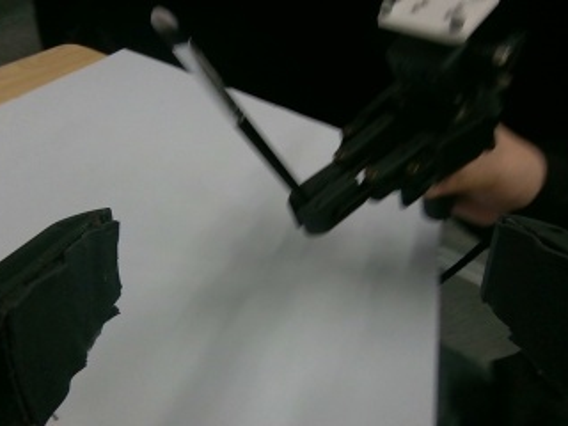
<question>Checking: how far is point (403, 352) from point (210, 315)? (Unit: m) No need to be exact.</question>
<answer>0.16 metres</answer>
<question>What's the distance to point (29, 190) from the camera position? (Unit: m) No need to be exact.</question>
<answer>0.33 metres</answer>
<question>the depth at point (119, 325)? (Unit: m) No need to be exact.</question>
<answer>0.27 metres</answer>
